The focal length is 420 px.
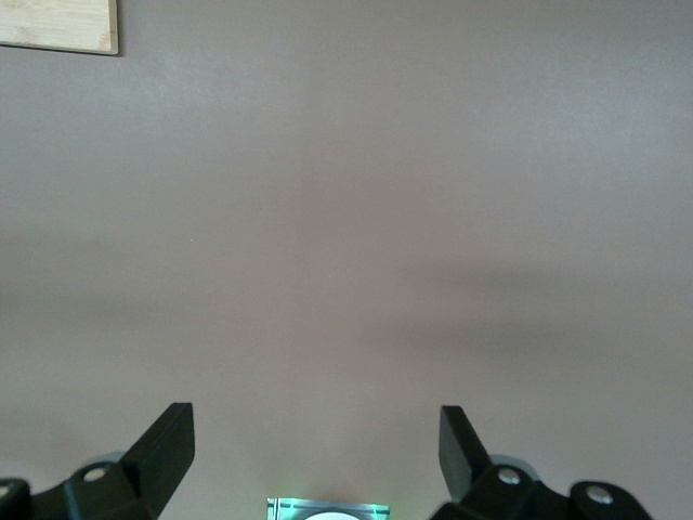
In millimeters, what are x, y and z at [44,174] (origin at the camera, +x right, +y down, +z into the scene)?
(-393, -112, 536)

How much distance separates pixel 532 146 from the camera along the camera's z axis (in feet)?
1.756

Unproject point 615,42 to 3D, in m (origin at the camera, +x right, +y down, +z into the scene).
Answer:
(0.325, -0.267, 0.506)

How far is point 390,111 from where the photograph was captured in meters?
0.522

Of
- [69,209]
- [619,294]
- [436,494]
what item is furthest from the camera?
[436,494]

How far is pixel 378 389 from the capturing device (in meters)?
0.618

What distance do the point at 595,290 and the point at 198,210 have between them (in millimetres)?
555

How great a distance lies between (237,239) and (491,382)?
41.8 centimetres

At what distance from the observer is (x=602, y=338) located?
0.601 meters

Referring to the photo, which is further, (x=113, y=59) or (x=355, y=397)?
(x=355, y=397)

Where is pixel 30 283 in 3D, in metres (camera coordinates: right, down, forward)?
(-0.438, 0.030, 0.571)

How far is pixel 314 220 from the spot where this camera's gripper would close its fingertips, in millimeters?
409

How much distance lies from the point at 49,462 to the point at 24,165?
0.449 m

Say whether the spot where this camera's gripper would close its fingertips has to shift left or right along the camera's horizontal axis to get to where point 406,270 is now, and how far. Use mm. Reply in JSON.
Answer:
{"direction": "right", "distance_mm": 89}

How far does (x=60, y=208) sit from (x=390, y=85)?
45.7 centimetres

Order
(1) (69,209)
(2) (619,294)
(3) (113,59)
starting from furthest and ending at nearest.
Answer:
1. (2) (619,294)
2. (1) (69,209)
3. (3) (113,59)

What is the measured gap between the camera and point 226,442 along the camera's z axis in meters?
0.637

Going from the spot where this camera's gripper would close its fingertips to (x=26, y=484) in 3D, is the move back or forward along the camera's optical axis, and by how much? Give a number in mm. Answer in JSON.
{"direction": "back", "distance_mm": 49}

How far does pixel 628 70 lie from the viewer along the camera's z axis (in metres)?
0.514

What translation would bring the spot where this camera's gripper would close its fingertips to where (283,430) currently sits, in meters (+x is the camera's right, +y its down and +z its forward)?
(-0.089, 0.196, 0.469)

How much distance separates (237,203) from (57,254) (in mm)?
257

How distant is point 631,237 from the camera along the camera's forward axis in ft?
1.856

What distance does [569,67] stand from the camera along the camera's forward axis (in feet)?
1.680

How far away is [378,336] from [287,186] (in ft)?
0.796

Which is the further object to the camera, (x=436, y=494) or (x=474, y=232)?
(x=436, y=494)

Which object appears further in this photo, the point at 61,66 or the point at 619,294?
the point at 619,294

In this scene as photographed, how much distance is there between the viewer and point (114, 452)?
632mm
